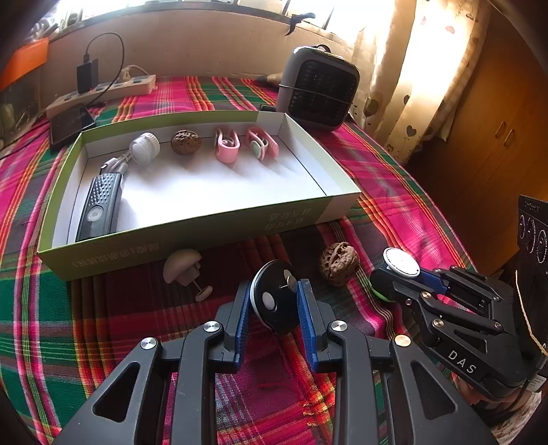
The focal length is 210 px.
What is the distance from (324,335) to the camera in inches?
2.94

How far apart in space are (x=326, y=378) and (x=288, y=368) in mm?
27

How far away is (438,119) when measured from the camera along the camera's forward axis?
0.603 meters

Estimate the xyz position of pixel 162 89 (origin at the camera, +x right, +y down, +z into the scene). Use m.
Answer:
(-0.222, -0.284, 0.304)

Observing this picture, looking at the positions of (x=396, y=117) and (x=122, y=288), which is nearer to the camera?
(x=122, y=288)

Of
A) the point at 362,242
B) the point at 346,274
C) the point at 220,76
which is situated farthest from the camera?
the point at 220,76

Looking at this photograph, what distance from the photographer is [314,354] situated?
0.223 ft

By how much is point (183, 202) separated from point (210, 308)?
86mm

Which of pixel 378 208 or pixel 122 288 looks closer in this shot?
pixel 122 288

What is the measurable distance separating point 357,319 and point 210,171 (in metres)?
0.176

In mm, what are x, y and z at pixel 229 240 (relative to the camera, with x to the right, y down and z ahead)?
(-30, 5, 137)

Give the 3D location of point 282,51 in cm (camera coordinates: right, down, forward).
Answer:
(2.3, -50.8, 42.9)

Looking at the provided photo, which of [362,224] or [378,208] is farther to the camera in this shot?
[378,208]

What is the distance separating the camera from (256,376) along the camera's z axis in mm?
98

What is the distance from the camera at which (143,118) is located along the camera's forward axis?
0.158 metres

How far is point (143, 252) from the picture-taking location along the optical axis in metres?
0.106

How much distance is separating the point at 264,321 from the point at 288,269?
35 millimetres

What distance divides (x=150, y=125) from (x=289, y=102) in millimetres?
194

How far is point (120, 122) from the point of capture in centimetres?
14.6

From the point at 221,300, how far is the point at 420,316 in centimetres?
12.4

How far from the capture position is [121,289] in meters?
0.103

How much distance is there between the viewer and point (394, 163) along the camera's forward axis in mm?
351

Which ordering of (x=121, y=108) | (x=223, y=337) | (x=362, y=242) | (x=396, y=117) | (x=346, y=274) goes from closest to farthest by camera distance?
(x=223, y=337) < (x=346, y=274) < (x=362, y=242) < (x=121, y=108) < (x=396, y=117)
